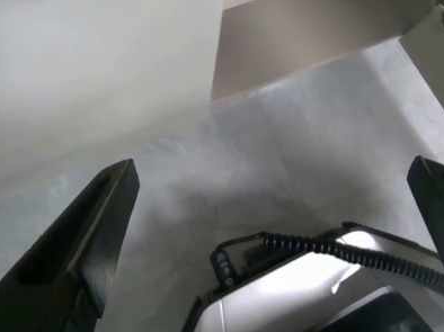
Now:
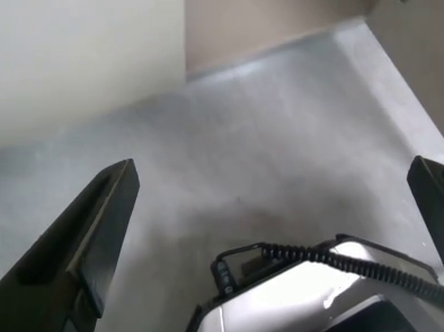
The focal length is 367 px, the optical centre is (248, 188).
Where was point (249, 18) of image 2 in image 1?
[275, 43]
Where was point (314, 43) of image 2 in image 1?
[342, 59]
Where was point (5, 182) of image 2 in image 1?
[18, 222]
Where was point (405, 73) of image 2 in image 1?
[442, 98]
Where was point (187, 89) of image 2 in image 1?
[209, 115]
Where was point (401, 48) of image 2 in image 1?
[440, 72]
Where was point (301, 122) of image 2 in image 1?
[327, 146]
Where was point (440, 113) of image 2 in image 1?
out of view
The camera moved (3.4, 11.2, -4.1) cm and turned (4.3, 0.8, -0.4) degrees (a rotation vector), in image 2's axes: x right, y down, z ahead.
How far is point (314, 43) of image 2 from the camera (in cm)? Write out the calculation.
Same point in image 1: (342, 59)
Lens distortion: small
Corrected for the turn = (342, 59) rotated by (-4.3, -0.8, 0.4) degrees = (335, 90)
Shift in y = 90 - 43 = 47 px
Pixels from centre = 90 - 188 = -98 px
Depth = (focal length * move down - pixels from centre * move ahead) / shift = (367 * 11.2 - (-98) * (-4.1)) / 47 = (4110.4 - 401.8) / 47 = 3708.6 / 47 = 78.9 cm
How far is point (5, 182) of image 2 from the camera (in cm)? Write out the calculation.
Same point in image 1: (18, 222)
Lens distortion: small
Corrected for the turn = (18, 222) rotated by (-4.3, -0.8, 0.4) degrees = (8, 249)
Shift in y = 249 - 182 = 67 px
Pixels from centre = 249 - 188 = 61 px
Depth = (focal length * move down - pixels from centre * move ahead) / shift = (367 * 11.2 - 61 * (-4.1)) / 67 = (4110.4 - (-250.1)) / 67 = 4360.5 / 67 = 65.1 cm
